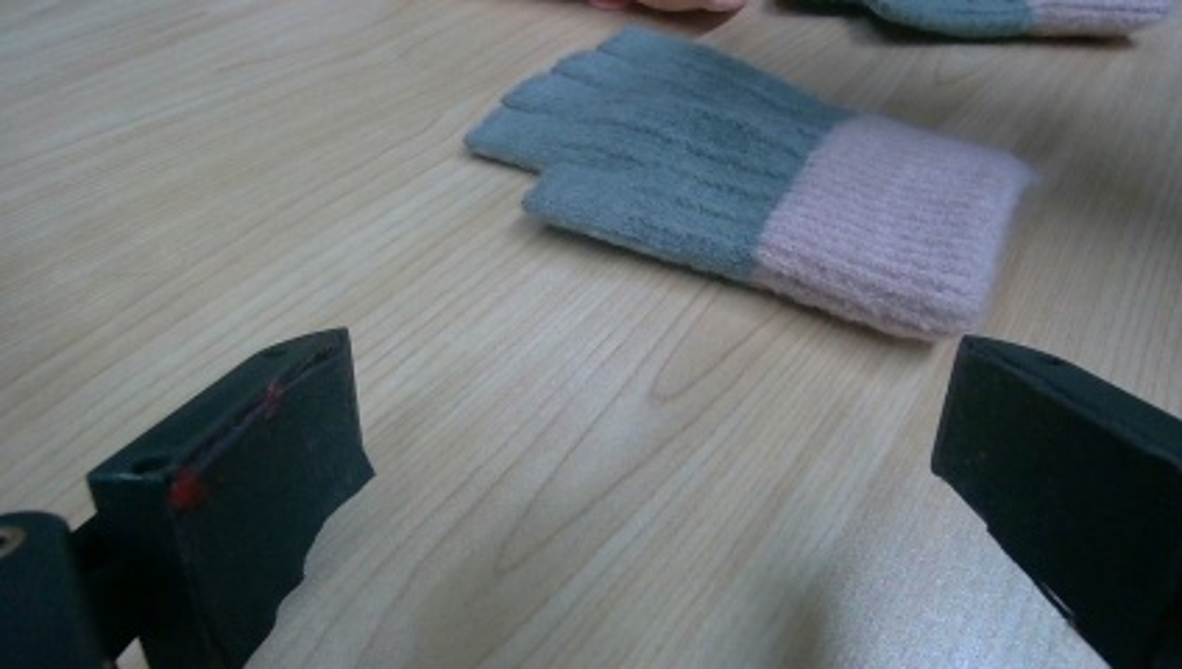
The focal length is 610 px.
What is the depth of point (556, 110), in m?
0.202
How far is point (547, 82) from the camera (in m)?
0.213
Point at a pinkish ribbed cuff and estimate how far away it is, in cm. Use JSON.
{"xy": [887, 224], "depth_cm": 15.2}
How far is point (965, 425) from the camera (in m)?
0.081
